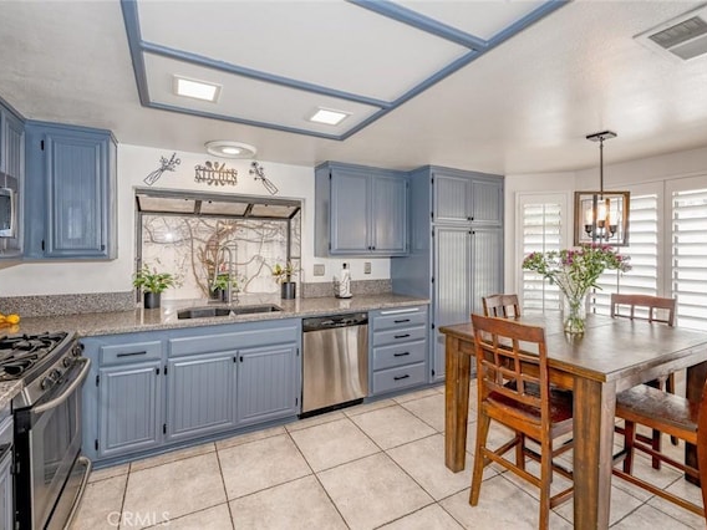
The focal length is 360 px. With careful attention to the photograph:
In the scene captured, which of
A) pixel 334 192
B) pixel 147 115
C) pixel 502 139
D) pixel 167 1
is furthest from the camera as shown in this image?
pixel 334 192

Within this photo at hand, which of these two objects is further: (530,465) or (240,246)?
(240,246)

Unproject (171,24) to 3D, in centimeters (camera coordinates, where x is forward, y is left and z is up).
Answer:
(139, 72, 95)

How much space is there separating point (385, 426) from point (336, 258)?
1697 mm

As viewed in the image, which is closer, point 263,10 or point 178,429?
point 263,10

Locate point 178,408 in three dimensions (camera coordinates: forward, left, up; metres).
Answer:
(2.51, 1.25, -1.02)

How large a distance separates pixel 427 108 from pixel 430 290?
6.52 feet

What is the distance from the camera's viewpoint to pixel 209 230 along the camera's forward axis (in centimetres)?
345

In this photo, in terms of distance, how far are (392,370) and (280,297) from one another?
4.37 ft

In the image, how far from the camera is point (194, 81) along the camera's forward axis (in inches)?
72.0

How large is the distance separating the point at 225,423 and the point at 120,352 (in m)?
0.92

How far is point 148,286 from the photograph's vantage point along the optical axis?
116 inches

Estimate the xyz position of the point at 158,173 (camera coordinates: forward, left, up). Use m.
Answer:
(3.03, 1.68, 0.79)

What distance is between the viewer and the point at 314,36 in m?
1.49

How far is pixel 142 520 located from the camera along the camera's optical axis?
1889 mm

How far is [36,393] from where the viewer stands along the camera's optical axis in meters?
1.48

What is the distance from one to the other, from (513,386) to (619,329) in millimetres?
892

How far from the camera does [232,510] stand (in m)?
1.98

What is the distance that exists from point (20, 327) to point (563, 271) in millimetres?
3581

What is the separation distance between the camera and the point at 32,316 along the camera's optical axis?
258 cm

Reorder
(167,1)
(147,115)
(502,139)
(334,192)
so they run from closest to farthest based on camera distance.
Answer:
(167,1)
(147,115)
(502,139)
(334,192)

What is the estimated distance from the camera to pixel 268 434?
2817mm

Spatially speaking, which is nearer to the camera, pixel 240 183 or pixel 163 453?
pixel 163 453
